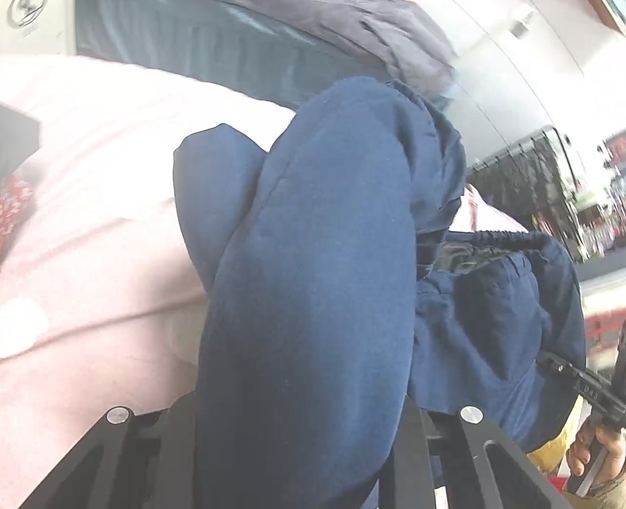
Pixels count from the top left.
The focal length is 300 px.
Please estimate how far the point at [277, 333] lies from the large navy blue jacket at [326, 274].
1.7 centimetres
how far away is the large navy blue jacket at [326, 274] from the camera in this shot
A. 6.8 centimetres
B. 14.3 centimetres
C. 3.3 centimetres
A
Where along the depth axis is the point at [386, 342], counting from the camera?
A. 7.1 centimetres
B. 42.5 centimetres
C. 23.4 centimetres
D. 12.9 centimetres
A
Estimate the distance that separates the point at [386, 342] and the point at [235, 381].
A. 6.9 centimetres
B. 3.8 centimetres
B
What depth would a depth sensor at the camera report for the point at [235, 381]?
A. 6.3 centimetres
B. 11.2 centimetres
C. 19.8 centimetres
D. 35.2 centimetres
A
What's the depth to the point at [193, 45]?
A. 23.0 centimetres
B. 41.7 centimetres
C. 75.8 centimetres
C
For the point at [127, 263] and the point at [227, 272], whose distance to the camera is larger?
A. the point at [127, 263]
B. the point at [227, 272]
A
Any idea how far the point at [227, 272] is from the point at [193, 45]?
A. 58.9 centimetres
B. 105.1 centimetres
B
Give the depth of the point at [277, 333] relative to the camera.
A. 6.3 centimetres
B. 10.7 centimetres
A
